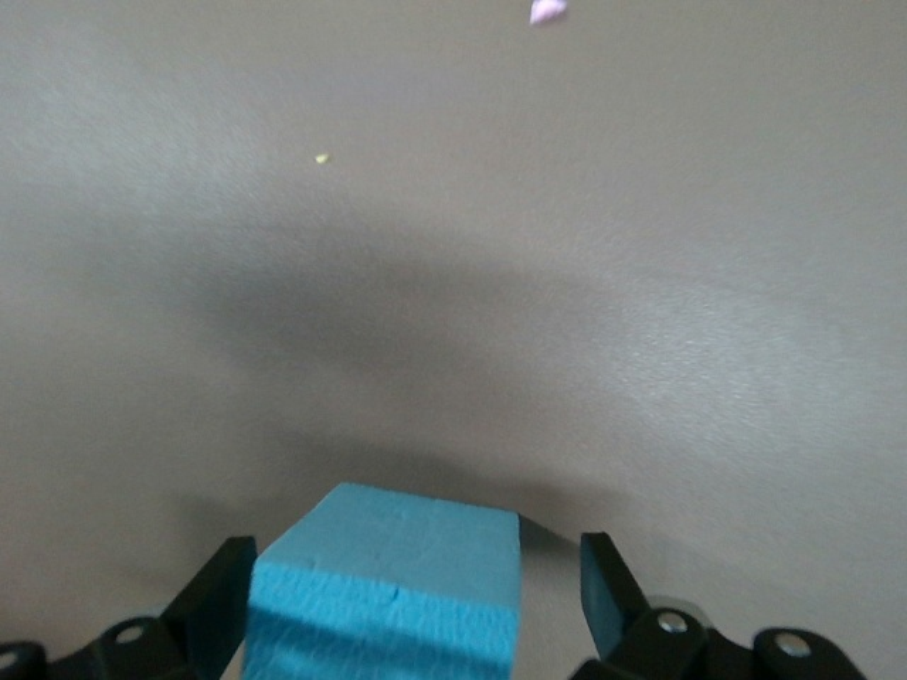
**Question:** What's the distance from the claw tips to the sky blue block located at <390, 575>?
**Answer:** 0.044 metres

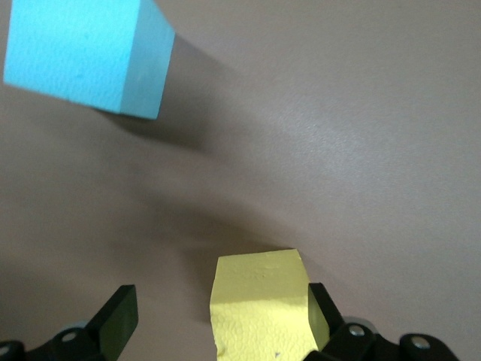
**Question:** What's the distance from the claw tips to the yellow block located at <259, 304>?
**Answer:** 0.023 metres

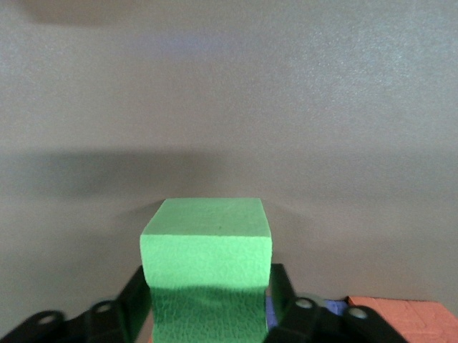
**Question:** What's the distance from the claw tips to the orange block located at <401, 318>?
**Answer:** 0.123 metres

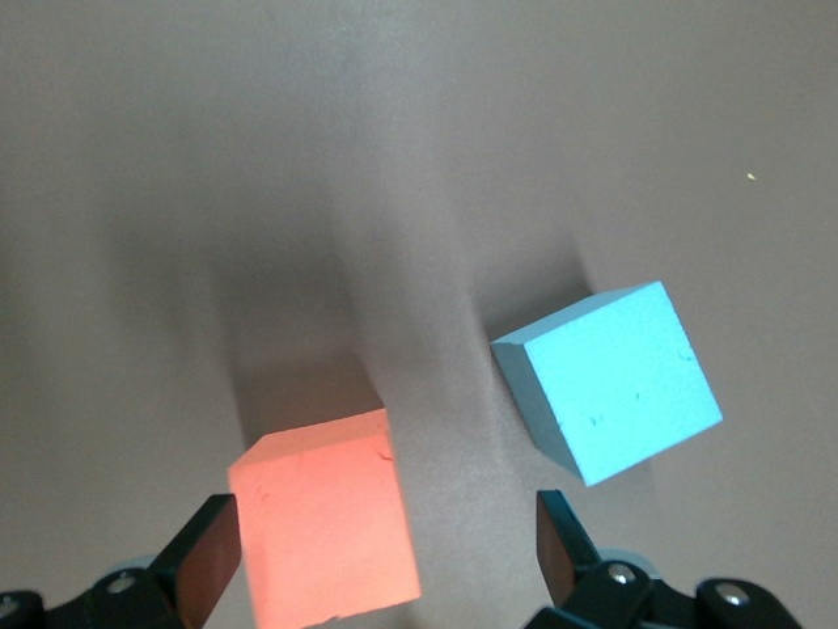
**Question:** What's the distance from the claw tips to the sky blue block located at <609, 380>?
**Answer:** 0.091 metres

